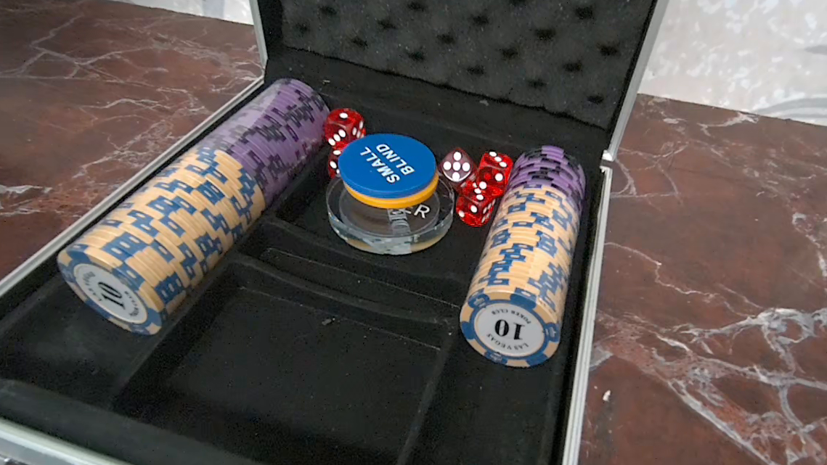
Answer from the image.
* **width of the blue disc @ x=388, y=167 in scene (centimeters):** 4.8
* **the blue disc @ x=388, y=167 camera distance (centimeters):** 24.6
